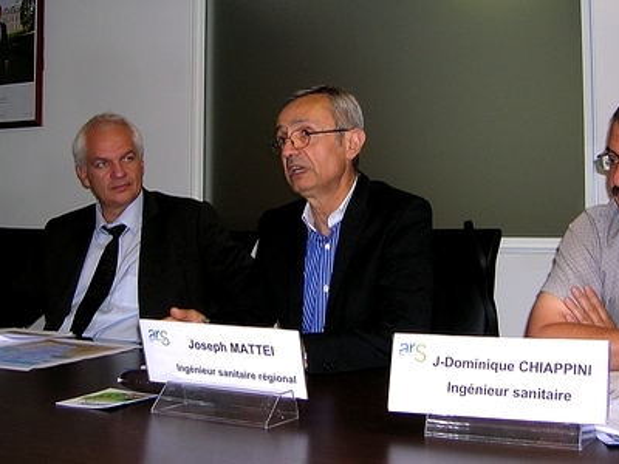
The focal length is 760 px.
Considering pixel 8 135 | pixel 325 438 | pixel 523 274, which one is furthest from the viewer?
pixel 8 135

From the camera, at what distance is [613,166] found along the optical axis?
1765mm

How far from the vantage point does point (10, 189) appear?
13.3ft

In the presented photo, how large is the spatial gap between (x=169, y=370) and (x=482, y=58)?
2.06 m

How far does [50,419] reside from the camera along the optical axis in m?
1.01

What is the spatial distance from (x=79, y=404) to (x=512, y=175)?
2.03 m

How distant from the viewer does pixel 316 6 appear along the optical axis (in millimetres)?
3148

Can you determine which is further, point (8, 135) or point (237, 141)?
point (8, 135)

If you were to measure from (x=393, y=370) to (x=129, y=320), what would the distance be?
5.05 ft

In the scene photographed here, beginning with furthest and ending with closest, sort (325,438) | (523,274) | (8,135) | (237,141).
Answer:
(8,135) > (237,141) > (523,274) > (325,438)

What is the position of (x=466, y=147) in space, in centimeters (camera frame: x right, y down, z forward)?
(58, -31, 283)

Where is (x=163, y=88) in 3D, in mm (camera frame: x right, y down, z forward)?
(-679, -664, 3500)

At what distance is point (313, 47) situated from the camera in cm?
316

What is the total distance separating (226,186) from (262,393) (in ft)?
7.82

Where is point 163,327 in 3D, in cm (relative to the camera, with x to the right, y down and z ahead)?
(-22, 15, 115)

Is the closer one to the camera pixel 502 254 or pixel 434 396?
pixel 434 396

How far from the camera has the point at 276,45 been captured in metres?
3.26

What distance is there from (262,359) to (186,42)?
8.63ft

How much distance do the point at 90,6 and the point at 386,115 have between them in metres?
1.73

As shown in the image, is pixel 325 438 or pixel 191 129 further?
pixel 191 129

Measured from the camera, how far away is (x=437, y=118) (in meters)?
2.88

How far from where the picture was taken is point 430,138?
290 cm

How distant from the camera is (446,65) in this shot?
2.87 meters
